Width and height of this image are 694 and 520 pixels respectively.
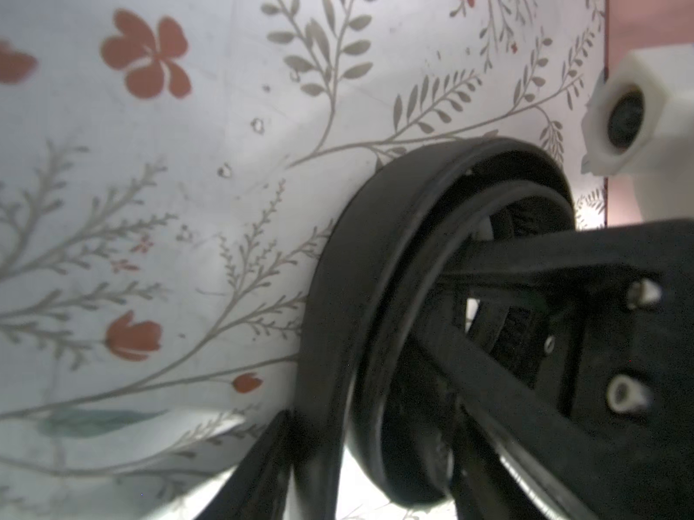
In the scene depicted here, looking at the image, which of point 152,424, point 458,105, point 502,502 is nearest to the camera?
point 502,502

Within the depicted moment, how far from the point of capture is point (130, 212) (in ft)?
0.229

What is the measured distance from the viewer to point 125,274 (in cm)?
7.2

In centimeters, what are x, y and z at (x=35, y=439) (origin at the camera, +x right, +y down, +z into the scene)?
(-6.8, 3.7, 7.0)

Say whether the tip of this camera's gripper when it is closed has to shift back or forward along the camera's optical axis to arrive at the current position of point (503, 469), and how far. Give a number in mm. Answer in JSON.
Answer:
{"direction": "back", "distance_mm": 29}

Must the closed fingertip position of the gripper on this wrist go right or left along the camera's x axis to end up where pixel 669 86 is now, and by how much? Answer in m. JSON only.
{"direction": "right", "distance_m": 0.095}

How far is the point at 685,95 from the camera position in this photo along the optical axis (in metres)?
0.082

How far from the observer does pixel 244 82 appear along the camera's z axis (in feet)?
0.248

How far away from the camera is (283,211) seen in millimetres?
86

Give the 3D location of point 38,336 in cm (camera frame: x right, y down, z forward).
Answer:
(-6.5, 1.5, 6.7)

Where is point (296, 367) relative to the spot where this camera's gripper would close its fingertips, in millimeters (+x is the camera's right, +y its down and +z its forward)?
(-24, -18, 2)

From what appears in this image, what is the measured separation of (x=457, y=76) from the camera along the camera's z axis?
0.107 meters

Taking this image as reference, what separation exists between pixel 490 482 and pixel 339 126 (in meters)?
0.095

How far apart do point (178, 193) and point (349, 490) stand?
4.68 inches

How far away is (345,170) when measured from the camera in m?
0.093

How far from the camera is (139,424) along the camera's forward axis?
79 millimetres

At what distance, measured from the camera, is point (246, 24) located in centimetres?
7.3

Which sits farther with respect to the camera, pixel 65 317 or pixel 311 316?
pixel 311 316

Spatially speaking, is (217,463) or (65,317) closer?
(65,317)

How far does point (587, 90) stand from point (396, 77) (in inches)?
5.28

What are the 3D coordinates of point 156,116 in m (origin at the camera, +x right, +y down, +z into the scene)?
(-0.042, -0.030, 0.069)

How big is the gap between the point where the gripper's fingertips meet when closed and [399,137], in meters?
0.091

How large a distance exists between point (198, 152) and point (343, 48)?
5.0 centimetres

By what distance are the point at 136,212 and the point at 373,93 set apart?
72 mm

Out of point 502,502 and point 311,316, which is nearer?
point 502,502

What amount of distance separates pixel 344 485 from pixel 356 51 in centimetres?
14.5

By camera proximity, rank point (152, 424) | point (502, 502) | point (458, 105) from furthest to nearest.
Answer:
point (458, 105) → point (152, 424) → point (502, 502)
